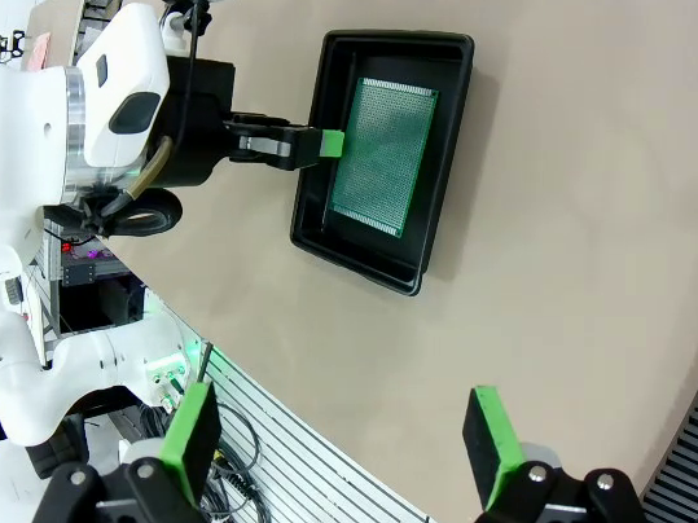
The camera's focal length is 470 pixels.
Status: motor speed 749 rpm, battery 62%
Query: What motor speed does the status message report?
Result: The reported motor speed is 749 rpm.
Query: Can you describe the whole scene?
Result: A beige work surface fills most of the view, with a dark tray holding a green perforated board near the top. A white robot arm reaches in from the left, its green-tipped gripper at the tray's edge. Two more green-padded fingers show at the bottom, near a grooved metal surface and some loose cables.
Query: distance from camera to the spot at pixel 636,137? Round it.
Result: Approximately 25 centimetres
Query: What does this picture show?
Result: It shows a white robot arm reaching its gripper to a black tray with a green board in it, seen from above another gripper's fingers.
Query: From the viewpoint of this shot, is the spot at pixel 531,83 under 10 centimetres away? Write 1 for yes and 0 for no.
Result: 0
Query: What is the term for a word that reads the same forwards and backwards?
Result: A palindrome
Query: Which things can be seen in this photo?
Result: There is a black tray, a green perforated circuit board, a white robot arm, green-tipped gripper fingers, some cables and a beige tabletop.
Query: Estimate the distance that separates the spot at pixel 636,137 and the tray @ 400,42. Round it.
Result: Approximately 18 centimetres
